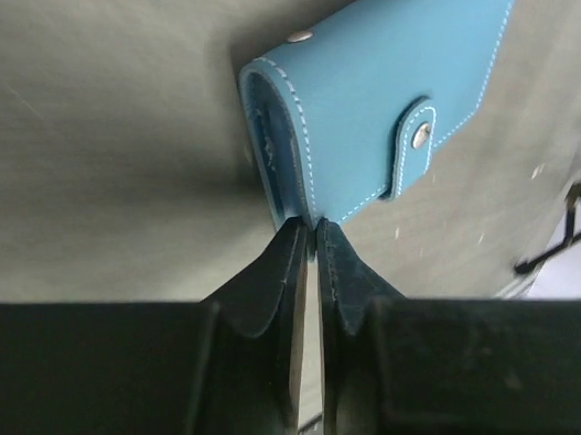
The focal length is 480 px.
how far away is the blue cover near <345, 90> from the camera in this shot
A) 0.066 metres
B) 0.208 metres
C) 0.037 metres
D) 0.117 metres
D
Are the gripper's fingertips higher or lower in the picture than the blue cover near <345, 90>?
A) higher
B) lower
B
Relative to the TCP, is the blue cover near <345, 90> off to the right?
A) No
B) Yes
B
